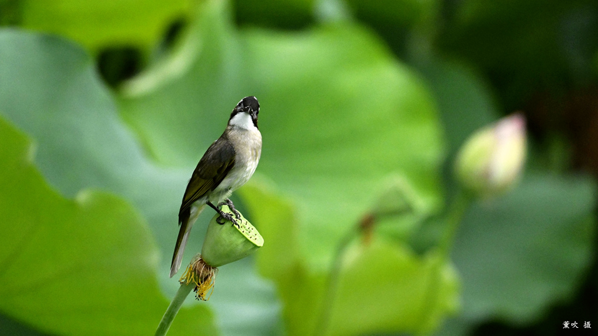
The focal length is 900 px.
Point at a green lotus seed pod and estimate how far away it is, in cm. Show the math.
Position in the image: (229, 240)
Edge pixels: (201, 252), (256, 230)
Size in the image = sqrt((256 - 201)**2 + (252 - 230)**2) = 59 px
Actual size ~ 5.4 cm
Depth = focal length * actual size / size in the image = 900 * 5.4 / 59 = 82.4 cm
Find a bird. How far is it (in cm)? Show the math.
Position in the image: (221, 172)
Edge pixels: (170, 277), (258, 102)
Size in the image = sqrt((258 - 170)**2 + (277 - 102)**2) = 196 px
Actual size ~ 18.1 cm
Depth = focal length * actual size / size in the image = 900 * 18.1 / 196 = 83.1 cm
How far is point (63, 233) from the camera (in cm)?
115.4
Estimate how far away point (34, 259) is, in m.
1.125
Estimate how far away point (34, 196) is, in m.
1.097
